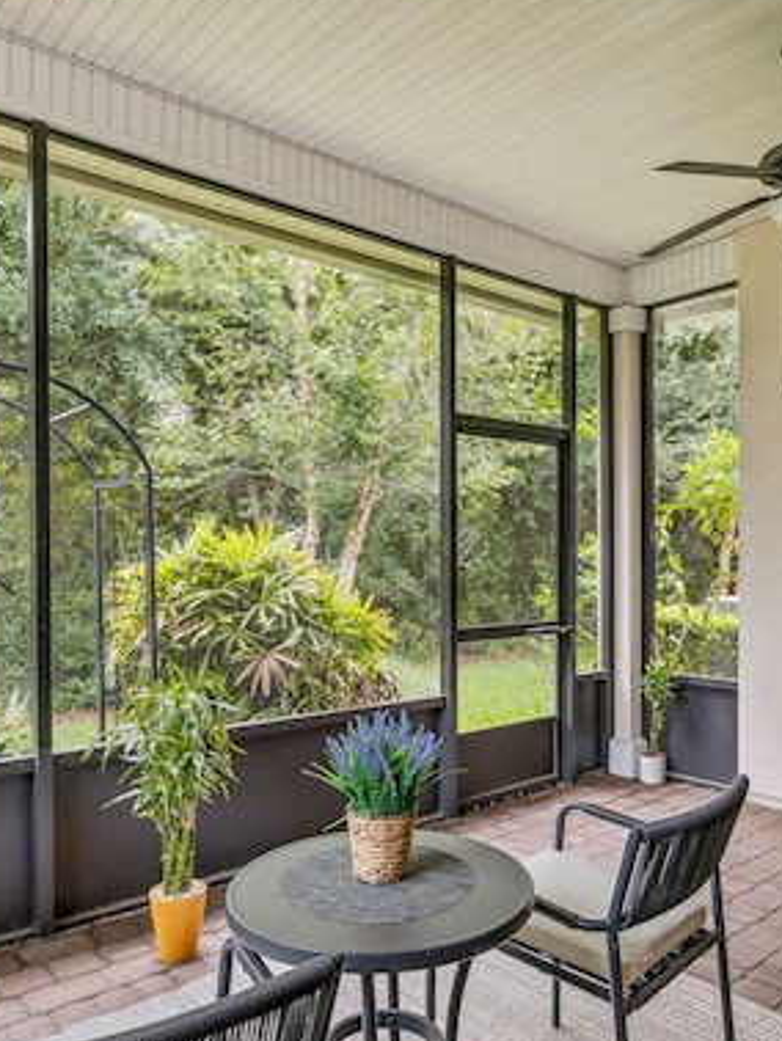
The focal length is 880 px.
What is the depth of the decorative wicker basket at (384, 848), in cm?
203.3
